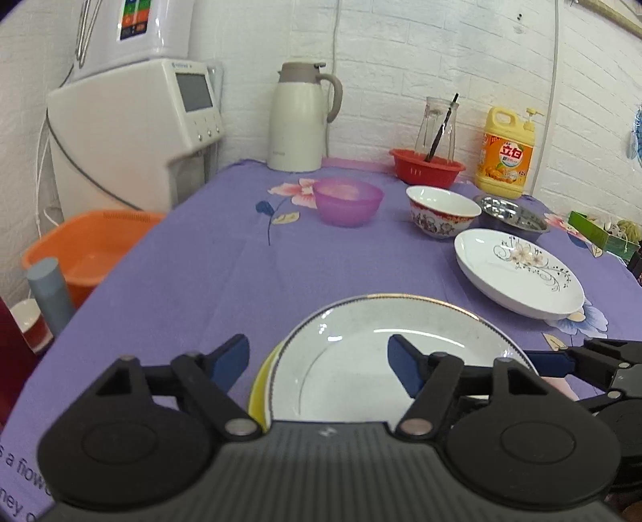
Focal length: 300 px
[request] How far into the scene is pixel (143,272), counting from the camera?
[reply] 27.0 centimetres
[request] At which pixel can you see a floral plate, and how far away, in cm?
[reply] (518,273), 33.3 centimetres
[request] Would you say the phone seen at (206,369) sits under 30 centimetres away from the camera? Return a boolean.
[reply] not visible
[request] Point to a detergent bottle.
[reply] (508,155)
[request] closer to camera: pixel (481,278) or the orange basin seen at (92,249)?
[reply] pixel (481,278)
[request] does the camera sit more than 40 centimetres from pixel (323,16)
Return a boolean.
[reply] true
